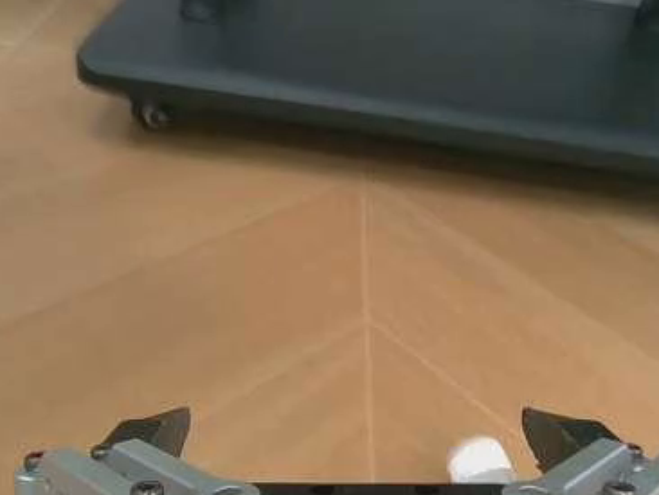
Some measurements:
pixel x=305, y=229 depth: 62.4 centimetres
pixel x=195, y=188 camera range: 65.3 centimetres
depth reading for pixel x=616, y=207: 67.1 centimetres
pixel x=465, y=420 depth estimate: 47.0 centimetres
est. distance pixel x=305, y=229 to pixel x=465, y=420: 23.2 centimetres
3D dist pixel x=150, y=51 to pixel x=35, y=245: 18.8 centimetres
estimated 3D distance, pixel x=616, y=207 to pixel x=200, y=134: 41.3 centimetres
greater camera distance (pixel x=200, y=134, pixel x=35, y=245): pixel x=200, y=134
